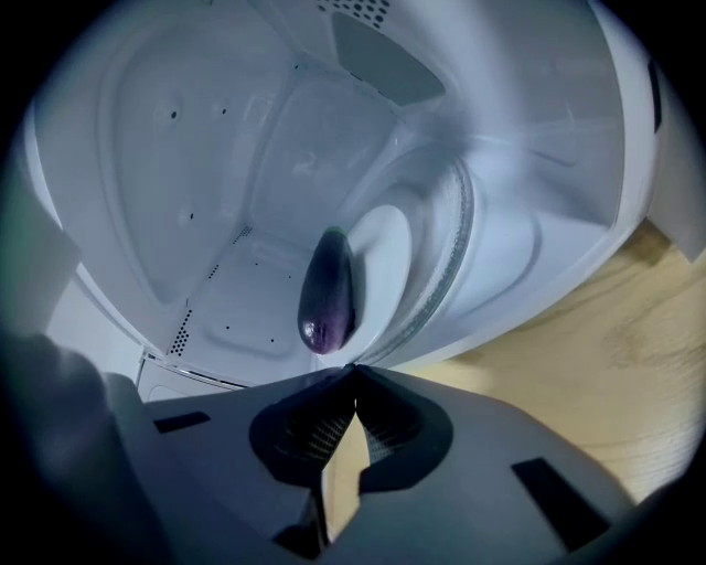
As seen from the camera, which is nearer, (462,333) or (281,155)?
(462,333)

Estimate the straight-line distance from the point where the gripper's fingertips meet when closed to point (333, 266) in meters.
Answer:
0.07

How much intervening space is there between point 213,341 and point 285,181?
0.819ft

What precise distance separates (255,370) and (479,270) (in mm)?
237

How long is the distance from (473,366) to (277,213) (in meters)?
0.34

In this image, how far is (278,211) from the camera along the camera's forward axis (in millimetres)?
266

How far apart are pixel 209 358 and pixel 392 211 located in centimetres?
25.7

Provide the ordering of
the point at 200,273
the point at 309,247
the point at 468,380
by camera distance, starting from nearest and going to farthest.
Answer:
1. the point at 468,380
2. the point at 200,273
3. the point at 309,247

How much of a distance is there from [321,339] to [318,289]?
0.132 ft

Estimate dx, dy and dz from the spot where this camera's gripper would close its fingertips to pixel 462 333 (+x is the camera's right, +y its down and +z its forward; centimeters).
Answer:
(6.2, -2.6, -3.1)

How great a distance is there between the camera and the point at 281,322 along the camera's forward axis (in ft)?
0.77

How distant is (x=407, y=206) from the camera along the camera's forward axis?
143mm

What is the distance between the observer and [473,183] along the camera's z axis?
0.08 m

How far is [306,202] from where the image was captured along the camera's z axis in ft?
0.87

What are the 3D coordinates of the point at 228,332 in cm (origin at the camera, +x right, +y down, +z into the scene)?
(-16.1, 6.6, 17.8)

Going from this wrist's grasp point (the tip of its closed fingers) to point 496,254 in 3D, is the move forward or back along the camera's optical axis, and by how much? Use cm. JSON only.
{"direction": "back", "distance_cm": 4.2}

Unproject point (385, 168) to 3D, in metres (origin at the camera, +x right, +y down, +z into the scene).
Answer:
(0.043, -0.162, 0.210)

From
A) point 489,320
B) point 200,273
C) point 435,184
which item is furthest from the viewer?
point 200,273

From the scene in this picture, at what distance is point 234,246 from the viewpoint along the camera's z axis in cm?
23.8

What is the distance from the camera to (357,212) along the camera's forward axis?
0.25 meters

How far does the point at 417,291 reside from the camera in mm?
103

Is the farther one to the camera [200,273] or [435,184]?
[200,273]

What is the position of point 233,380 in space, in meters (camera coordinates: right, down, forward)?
(-0.140, 0.113, 0.149)

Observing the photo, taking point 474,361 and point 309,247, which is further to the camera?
point 309,247

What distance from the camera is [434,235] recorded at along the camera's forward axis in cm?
10.4

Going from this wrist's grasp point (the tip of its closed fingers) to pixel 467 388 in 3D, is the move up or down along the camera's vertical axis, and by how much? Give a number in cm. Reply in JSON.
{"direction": "down", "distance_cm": 2.2}

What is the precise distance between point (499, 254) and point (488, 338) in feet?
0.15
